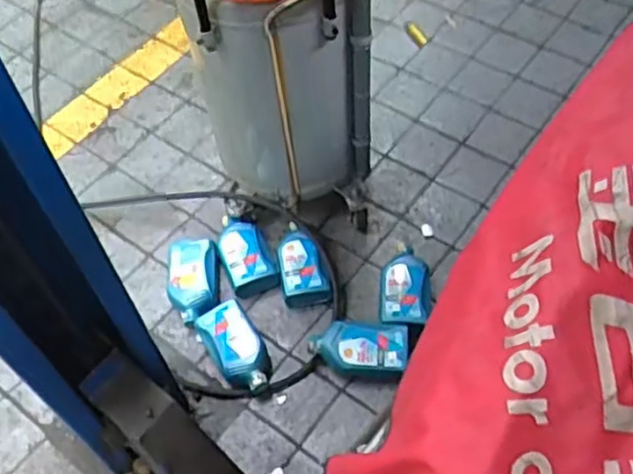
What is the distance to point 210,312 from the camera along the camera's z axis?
1.49m

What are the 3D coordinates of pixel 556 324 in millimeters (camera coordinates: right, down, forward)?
(193, 70, 564)

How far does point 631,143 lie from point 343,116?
786 mm

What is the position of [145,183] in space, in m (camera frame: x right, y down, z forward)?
(-0.413, -0.131, 1.682)

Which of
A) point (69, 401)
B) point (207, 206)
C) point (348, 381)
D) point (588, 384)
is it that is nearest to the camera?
point (588, 384)

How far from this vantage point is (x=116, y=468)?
1.34 metres

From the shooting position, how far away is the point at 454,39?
1673 mm

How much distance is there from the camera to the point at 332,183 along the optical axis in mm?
1504

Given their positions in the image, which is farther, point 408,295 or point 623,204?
point 408,295

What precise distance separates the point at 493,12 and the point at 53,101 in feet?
3.70

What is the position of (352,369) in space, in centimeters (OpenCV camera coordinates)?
(7.4, 27.7, 145.2)

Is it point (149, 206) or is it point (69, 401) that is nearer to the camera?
point (69, 401)

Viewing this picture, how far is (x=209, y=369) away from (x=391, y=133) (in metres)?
0.69

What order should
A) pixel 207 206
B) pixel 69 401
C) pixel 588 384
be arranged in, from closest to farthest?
1. pixel 588 384
2. pixel 69 401
3. pixel 207 206

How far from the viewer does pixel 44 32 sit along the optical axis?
6.124 feet

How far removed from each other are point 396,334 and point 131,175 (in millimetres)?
750

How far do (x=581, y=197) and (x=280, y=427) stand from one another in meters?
0.98

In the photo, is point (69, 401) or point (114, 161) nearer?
point (69, 401)

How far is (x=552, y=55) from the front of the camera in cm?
158.6

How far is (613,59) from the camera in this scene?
696mm

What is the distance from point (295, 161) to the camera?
1393 mm

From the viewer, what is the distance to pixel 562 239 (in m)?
0.60

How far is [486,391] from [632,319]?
13.3cm
